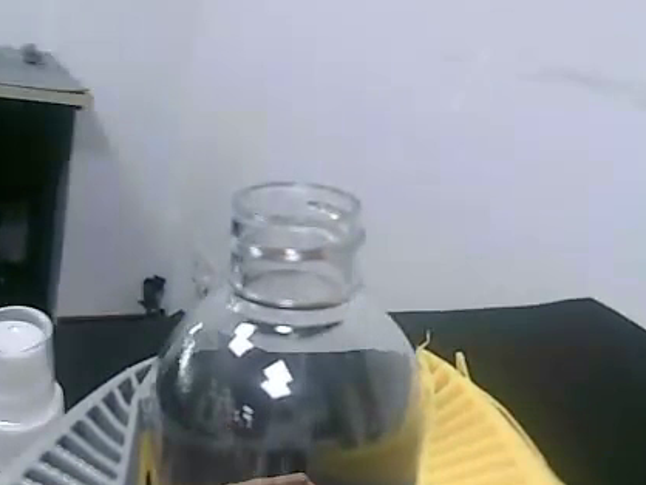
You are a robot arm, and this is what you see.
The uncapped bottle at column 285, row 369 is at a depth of 3.9 inches.
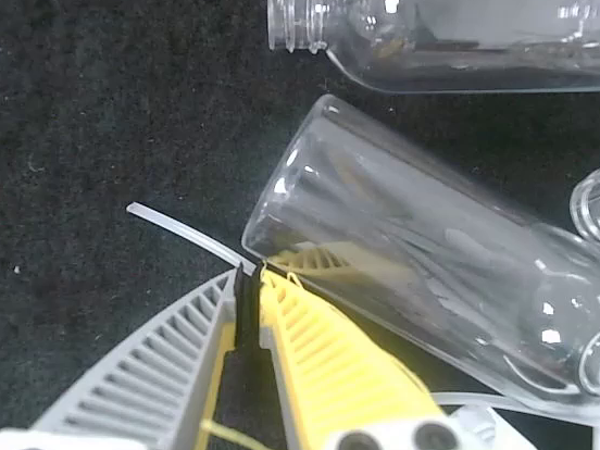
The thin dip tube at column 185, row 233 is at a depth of 5.7 inches.
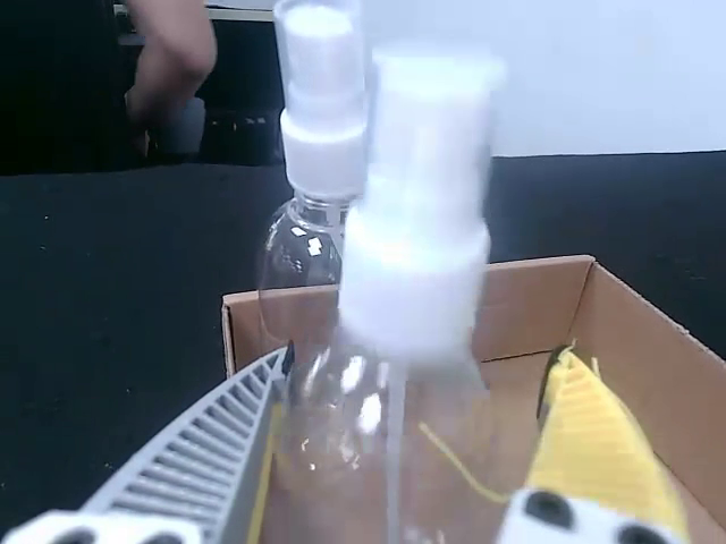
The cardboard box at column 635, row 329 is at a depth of 8.1 inches.
